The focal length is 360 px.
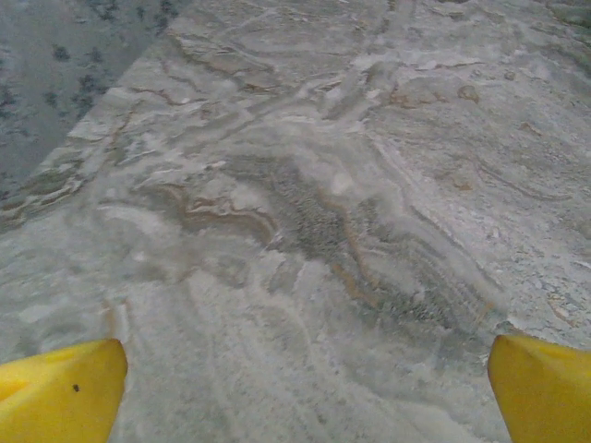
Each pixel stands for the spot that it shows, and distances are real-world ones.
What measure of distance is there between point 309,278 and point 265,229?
3.6 centimetres

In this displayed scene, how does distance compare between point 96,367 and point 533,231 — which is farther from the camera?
point 533,231

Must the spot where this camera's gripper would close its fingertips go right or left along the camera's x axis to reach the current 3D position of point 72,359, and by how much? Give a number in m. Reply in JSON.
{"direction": "left", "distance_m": 0.050}

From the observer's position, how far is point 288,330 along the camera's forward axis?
0.164 metres

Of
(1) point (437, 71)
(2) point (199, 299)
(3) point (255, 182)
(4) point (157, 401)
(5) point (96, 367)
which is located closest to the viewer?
(5) point (96, 367)

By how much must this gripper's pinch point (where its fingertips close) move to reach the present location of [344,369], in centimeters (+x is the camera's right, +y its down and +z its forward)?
(1.8, 2.8, 6.1)

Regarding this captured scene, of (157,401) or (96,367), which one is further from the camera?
(157,401)

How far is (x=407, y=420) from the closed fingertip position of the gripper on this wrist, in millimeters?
79

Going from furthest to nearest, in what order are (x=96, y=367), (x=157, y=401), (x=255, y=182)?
(x=255, y=182) > (x=157, y=401) > (x=96, y=367)

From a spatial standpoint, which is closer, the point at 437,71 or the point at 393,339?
the point at 393,339

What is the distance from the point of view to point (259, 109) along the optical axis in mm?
236

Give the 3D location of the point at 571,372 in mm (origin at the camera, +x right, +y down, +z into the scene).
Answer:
(52, 29, 69)

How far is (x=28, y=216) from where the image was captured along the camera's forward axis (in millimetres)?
204

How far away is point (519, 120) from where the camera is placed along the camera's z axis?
21.8 centimetres

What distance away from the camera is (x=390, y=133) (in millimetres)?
219

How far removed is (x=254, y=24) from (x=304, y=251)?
0.201 meters

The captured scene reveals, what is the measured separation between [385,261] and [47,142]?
0.253 meters

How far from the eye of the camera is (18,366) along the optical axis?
0.074 metres

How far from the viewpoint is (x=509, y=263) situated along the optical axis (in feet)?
0.569

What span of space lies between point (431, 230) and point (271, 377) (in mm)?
106

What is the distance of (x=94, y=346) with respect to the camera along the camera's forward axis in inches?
3.28

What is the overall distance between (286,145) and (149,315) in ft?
0.395

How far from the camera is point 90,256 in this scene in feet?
0.620

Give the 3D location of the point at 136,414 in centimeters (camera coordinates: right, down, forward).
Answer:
(-6.9, 8.1, 15.0)

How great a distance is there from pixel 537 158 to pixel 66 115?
0.322 m

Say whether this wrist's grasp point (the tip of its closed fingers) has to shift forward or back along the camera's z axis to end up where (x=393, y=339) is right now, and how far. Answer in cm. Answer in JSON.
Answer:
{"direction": "forward", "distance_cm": 6.6}

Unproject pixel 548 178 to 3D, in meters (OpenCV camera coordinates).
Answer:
(0.136, -0.024, 0.196)
